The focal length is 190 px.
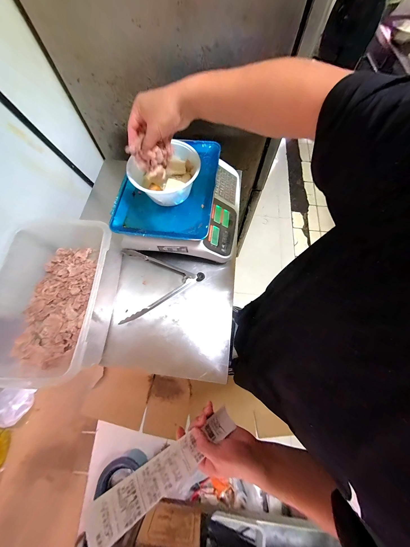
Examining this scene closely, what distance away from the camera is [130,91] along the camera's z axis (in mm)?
580

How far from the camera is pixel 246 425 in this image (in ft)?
4.015

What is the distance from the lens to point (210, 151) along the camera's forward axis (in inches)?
21.73

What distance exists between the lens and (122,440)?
1264 mm

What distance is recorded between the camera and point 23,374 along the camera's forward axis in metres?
0.414

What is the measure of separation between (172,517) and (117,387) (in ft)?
3.587

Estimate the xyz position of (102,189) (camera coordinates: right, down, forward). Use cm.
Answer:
(-42.4, -34.8, 78.3)

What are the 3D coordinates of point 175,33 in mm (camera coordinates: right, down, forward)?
(-73, -587, 461)

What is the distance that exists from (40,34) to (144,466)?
3.213 feet

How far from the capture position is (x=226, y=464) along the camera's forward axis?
0.309 metres

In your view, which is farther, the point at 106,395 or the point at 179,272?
the point at 106,395

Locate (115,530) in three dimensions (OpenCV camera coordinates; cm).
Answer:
(-11.9, 34.3, 25.2)

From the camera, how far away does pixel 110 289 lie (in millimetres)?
518

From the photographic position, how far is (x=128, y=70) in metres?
0.538

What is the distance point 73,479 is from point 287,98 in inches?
78.15

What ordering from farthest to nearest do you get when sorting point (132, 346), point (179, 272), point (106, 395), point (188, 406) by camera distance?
point (106, 395) > point (188, 406) > point (179, 272) > point (132, 346)

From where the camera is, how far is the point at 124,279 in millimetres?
541

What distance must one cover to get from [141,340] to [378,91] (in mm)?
568

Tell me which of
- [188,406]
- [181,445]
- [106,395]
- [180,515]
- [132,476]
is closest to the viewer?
[132,476]

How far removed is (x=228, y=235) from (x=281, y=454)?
1.591 feet

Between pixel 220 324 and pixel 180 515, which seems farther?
pixel 180 515

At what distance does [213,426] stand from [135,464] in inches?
44.23

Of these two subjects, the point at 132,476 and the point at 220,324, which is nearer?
the point at 132,476
